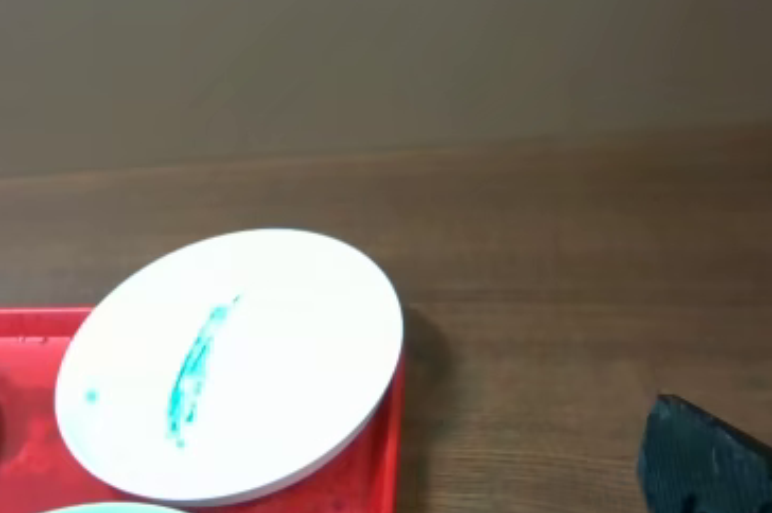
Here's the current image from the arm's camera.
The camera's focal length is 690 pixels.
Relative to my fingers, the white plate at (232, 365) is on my left.
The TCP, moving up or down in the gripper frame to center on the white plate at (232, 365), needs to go 18 cm down.
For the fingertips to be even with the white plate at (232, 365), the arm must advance 22 cm.
